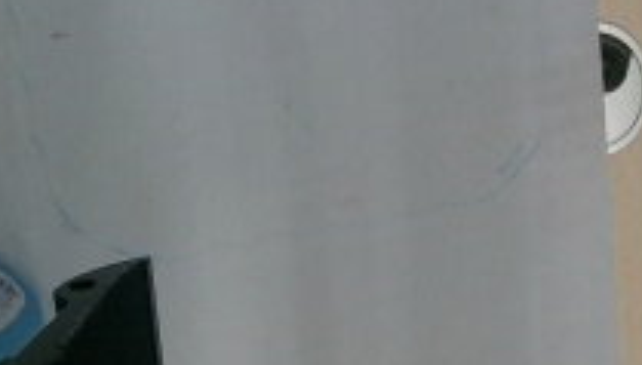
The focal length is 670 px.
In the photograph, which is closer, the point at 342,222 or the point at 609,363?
the point at 342,222

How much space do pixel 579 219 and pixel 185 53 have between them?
16.1 cm

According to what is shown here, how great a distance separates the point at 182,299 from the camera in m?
0.230

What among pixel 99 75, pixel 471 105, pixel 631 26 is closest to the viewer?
pixel 99 75

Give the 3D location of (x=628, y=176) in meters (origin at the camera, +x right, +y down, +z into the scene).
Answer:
(0.136, -0.003, 0.290)

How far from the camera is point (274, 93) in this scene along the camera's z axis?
234 millimetres

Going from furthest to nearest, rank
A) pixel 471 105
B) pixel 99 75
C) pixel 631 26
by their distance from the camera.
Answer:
pixel 631 26
pixel 471 105
pixel 99 75

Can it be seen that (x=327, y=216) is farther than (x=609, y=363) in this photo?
No

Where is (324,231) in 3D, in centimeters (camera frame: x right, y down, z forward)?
(0.1, 1.8, 23.9)

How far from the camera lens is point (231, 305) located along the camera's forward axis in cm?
23.4

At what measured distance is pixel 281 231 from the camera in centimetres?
23.6

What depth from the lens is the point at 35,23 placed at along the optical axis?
218 millimetres

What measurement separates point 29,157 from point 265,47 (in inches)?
3.32

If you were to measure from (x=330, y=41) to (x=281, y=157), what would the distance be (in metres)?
0.044

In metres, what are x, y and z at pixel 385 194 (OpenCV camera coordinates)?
(0.024, 0.005, 0.243)

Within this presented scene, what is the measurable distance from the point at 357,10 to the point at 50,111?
10.7cm

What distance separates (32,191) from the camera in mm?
219

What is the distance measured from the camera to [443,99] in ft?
0.808

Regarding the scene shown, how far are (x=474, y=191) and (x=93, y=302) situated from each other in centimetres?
18.6

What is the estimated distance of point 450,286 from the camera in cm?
25.0

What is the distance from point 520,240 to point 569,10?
0.292 ft

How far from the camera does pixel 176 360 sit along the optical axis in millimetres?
231

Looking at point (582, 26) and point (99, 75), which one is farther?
point (582, 26)
